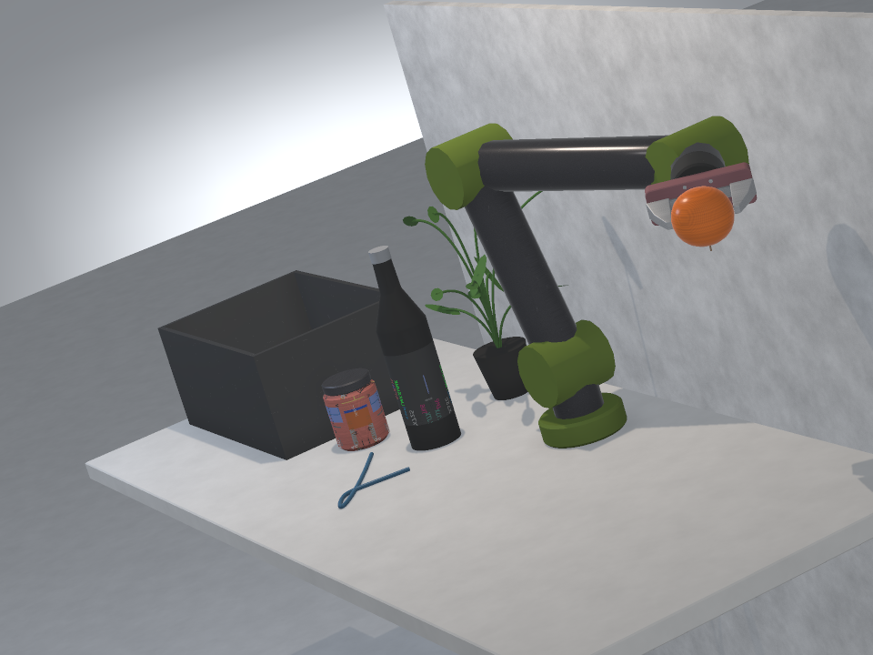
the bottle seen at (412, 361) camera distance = 3.96 metres
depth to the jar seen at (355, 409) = 4.06 metres
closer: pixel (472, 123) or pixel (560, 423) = pixel (560, 423)
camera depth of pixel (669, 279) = 4.10 metres
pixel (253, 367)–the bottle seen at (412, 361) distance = 0.29 metres
